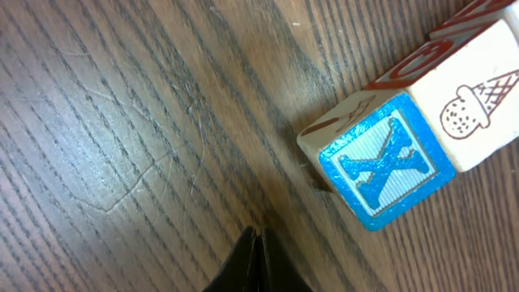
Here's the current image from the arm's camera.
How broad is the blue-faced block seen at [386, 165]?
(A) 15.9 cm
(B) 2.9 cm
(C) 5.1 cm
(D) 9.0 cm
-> B
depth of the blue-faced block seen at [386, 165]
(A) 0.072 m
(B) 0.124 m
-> A
